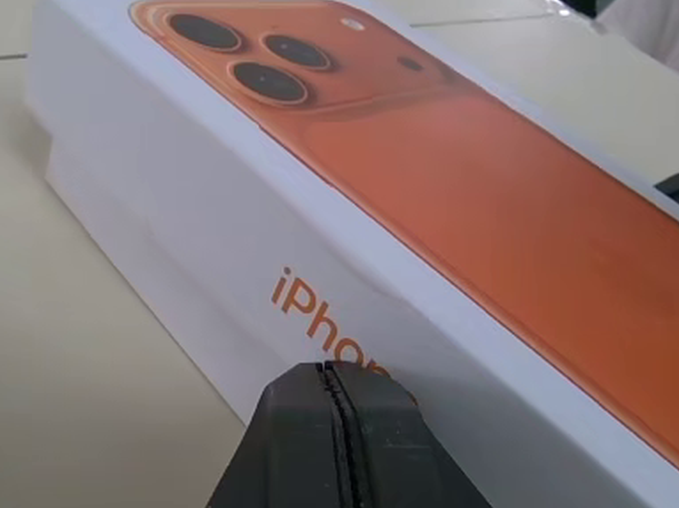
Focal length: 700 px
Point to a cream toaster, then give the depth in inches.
I don't see a cream toaster.

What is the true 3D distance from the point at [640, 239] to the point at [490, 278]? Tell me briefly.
The Euclidean distance from the point at [640, 239] to the point at [490, 278] measures 2.1 inches.

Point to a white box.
[135, 234]

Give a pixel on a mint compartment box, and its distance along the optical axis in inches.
I can't find the mint compartment box in this picture.

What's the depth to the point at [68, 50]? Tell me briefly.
From the lens, the point at [68, 50] is about 5.0 inches away.

